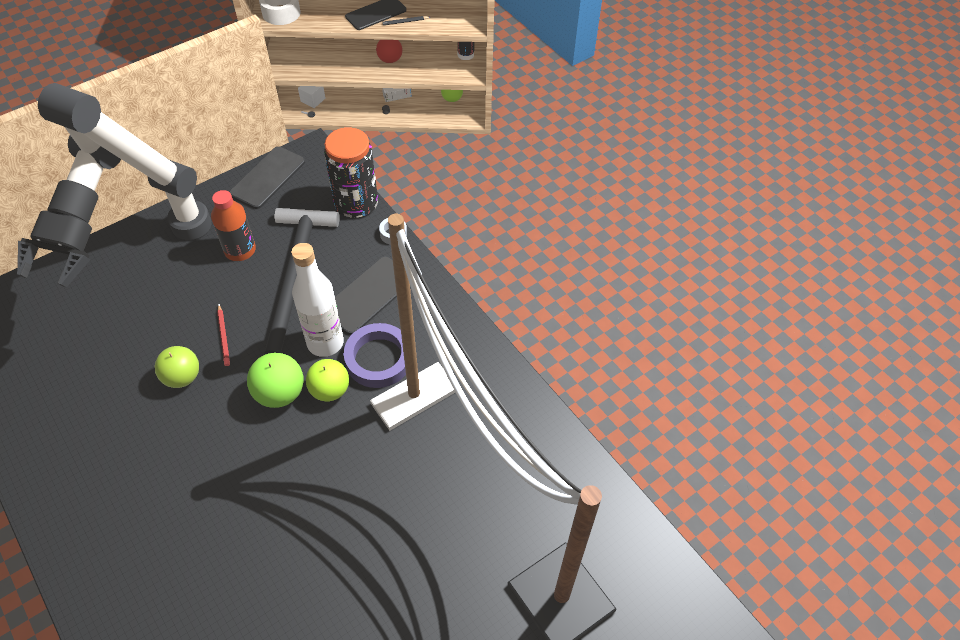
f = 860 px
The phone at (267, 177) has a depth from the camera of 5.2 ft.
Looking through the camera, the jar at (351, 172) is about 4.7 ft away.
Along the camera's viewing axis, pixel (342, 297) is 4.7 ft out.
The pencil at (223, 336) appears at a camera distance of 4.5 ft.
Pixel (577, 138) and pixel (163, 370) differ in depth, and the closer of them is pixel (163, 370).
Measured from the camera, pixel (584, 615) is 3.7 ft away.
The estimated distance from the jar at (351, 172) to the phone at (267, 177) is 0.7 ft.
